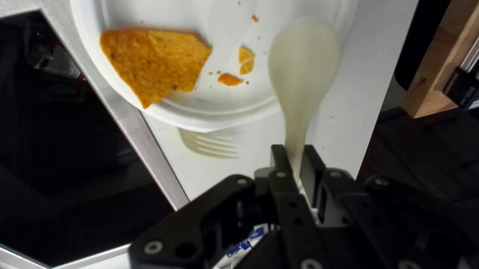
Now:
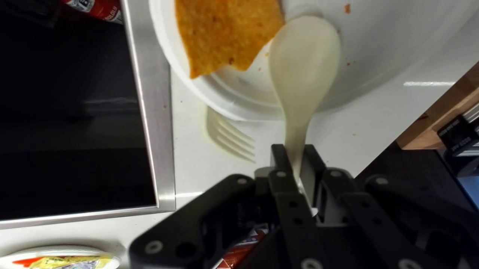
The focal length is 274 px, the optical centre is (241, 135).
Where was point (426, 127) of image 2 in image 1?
[428, 89]
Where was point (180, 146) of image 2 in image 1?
[178, 167]
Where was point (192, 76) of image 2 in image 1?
[144, 107]
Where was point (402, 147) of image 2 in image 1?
[414, 115]
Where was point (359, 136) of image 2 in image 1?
[339, 117]
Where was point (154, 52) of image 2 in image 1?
[120, 98]
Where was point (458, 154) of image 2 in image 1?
[469, 107]
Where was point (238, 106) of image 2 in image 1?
[202, 120]
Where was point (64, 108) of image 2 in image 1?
[103, 163]
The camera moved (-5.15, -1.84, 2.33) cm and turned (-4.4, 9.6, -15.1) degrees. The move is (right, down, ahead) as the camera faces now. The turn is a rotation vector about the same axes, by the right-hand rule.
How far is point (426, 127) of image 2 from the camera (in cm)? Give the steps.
In image 1: (428, 89)
Lens distortion: small
Corrected for the turn = (428, 89) rotated by (4.4, -9.6, 15.1) degrees = (376, 113)
Disparity in x = 376 - 426 = -50 px
Pixels from centre = 376 - 241 = 135 px
Depth = (focal length * move right - pixels from centre * move ahead) / disparity = (274 * (-5.15) - 135 * 2.33) / (-50) = (-1411.1 - 314.55) / (-50) = -1725.65 / (-50) = 34.5 cm
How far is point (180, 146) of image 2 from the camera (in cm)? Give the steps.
In image 1: (178, 167)
Lens distortion: small
Corrected for the turn = (178, 167) rotated by (4.4, -9.6, 15.1) degrees = (124, 123)
Disparity in x = 124 - 180 = -56 px
Pixels from centre = 124 - 241 = -117 px
Depth = (focal length * move right - pixels from centre * move ahead) / disparity = (274 * (-5.15) - (-117) * 2.33) / (-56) = (-1411.1 - (-272.61)) / (-56) = -1138.49 / (-56) = 20.3 cm
